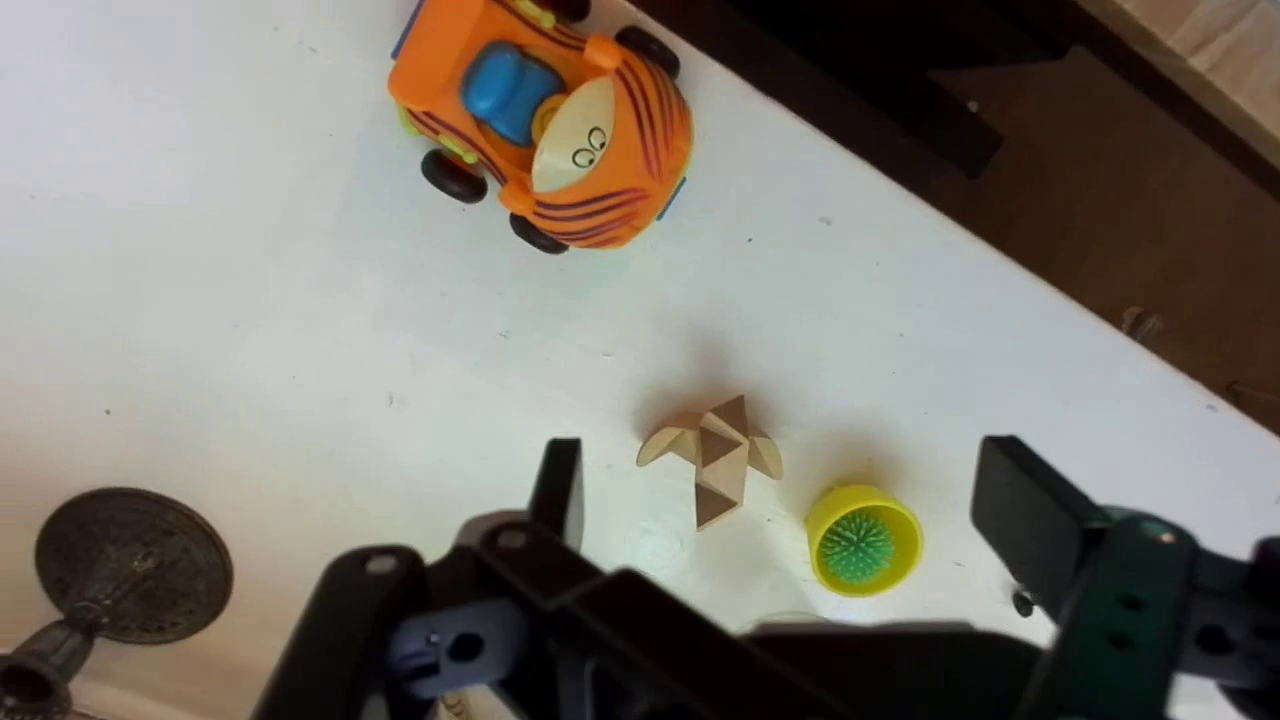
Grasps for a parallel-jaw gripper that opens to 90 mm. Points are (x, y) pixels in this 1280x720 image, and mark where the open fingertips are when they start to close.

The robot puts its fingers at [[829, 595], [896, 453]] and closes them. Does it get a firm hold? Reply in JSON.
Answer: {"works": true}

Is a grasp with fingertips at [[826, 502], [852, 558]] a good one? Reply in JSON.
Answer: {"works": false, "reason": "too_narrow"}

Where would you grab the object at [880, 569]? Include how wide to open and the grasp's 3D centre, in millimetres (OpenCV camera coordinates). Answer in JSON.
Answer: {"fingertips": [[785, 559], [917, 486]], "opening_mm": 78, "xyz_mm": [108, 83, 385]}

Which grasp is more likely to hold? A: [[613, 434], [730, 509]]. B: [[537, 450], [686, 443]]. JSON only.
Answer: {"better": "A", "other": "finger_hits_object"}

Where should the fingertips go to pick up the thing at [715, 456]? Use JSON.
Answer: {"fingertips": [[660, 497], [757, 369]]}

